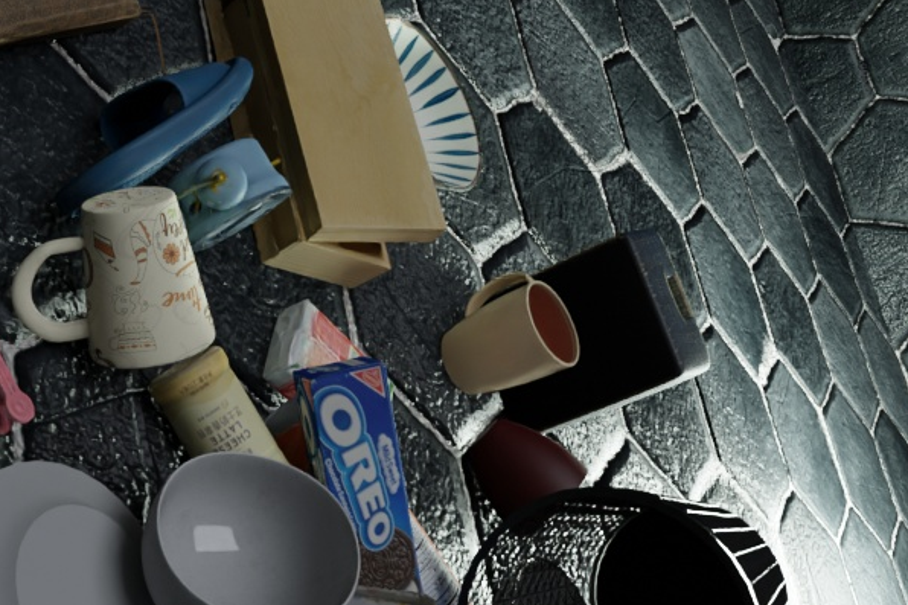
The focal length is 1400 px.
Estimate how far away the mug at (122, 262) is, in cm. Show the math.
Opposite edges: (10, 289), (205, 289)
Real size ≈ 12.2 cm
Size in pixels = 205 − 10 = 195 px
Distance = focal length × real size / size in pixels = 1400 × 12.2 / 195 = 87.6 cm
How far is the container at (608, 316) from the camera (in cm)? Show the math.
Opposite edges: (501, 398), (698, 325)
Real size ≈ 19.7 cm
Size in pixels = √((698 − 501)² + (398 − 325)²) = 210 px
Distance = focal length × real size / size in pixels = 1400 × 19.7 / 210 = 131.3 cm
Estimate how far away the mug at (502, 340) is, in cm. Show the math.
Opposite edges: (442, 364), (571, 316)
Real size ≈ 12.6 cm
Size in pixels = √((571 − 442)² + (364 − 316)²) = 138 px
Distance = focal length × real size / size in pixels = 1400 × 12.6 / 138 = 127.8 cm
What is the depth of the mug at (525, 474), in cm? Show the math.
Opposite edges: (495, 419), (566, 491)
Real size ≈ 9.0 cm
Size in pixels = √((566 − 495)² + (491 − 419)²) = 101 px
Distance = focal length × real size / size in pixels = 1400 × 9.0 / 101 = 124.8 cm
